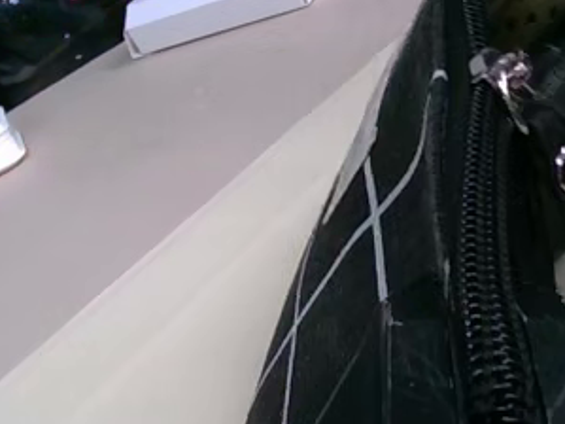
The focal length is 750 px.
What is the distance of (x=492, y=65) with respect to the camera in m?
0.10

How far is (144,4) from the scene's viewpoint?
0.68 metres

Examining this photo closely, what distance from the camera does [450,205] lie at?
9.0 cm

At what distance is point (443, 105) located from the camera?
105 mm

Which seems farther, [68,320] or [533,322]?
[68,320]

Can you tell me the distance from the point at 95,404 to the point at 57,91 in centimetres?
51.5

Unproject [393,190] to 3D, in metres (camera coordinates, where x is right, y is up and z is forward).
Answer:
(0.016, 0.003, 0.109)

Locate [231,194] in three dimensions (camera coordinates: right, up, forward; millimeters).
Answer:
(-22, 8, 351)

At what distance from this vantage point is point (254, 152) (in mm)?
387

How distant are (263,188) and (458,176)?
0.25 metres

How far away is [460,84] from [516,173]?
19 millimetres

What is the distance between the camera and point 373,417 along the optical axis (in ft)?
0.21

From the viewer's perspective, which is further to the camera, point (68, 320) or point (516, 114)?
point (68, 320)

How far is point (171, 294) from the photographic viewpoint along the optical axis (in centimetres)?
29.9

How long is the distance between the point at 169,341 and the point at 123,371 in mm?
18

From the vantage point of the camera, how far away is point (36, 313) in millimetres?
327
